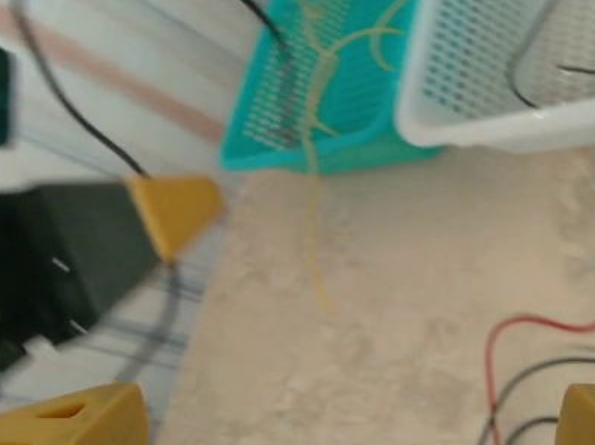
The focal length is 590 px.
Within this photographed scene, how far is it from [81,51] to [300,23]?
0.283 meters

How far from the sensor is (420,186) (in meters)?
0.542

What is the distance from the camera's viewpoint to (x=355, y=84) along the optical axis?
67.7 centimetres

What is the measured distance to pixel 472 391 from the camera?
425mm

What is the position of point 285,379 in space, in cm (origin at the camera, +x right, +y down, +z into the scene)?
(-1.1, 15.6, 59.6)

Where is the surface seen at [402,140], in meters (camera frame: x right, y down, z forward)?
(0.088, -0.069, 0.484)

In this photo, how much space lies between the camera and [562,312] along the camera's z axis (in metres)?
0.391

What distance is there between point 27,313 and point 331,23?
583 mm

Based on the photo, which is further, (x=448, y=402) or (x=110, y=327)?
(x=110, y=327)

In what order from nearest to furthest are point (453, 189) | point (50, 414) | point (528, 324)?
1. point (50, 414)
2. point (528, 324)
3. point (453, 189)

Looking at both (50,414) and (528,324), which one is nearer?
(50,414)

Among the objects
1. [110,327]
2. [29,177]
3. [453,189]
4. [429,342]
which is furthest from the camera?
[110,327]

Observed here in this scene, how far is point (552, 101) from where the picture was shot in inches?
17.69

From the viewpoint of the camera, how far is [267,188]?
0.760 meters

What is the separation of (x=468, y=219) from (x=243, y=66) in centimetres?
52.6

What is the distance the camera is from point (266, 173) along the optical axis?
0.776 metres

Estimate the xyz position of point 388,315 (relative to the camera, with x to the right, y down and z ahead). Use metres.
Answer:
(0.081, 0.081, 0.516)

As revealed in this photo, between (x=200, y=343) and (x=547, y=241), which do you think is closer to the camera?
(x=547, y=241)

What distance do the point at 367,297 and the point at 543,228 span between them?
180mm

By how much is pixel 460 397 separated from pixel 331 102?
393 mm

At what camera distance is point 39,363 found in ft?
2.408

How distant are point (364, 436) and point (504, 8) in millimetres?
380

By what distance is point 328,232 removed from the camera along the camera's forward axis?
24.68 inches
